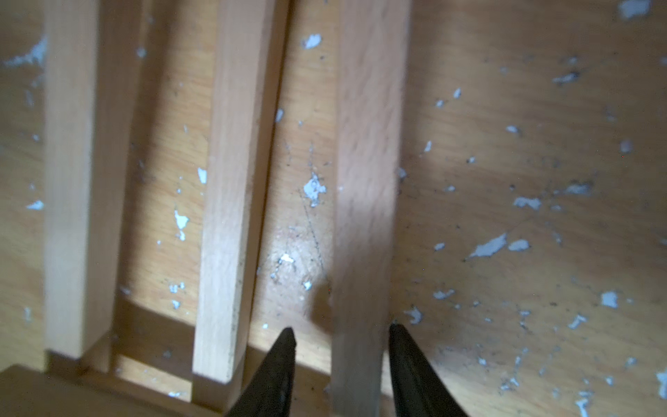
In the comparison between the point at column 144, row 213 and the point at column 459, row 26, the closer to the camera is the point at column 459, row 26.
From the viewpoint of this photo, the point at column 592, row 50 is 7.5 cm away.
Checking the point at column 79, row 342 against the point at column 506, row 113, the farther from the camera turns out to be the point at column 79, row 342.
